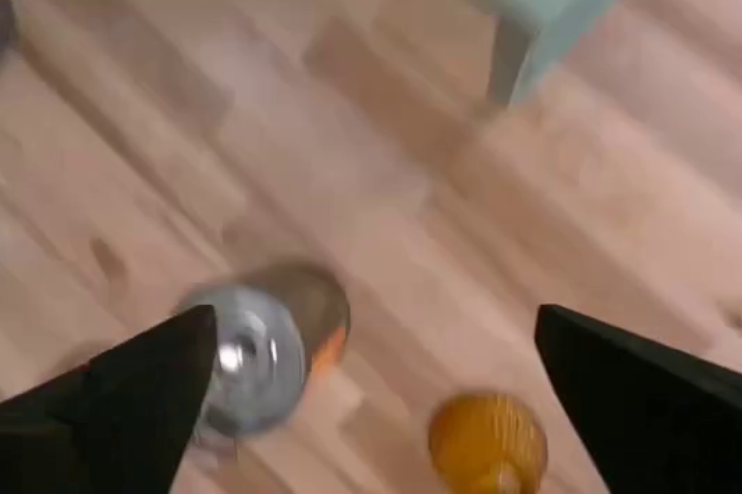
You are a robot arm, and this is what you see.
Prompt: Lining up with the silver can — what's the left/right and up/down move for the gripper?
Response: 0.051m to the left, 0.059m down

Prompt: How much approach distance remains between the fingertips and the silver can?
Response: 0.079m

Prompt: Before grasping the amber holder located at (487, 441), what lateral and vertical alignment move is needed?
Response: 0.069m to the right, 0.134m down

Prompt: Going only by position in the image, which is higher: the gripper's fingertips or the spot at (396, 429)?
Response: the gripper's fingertips

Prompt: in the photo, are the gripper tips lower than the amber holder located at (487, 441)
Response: no

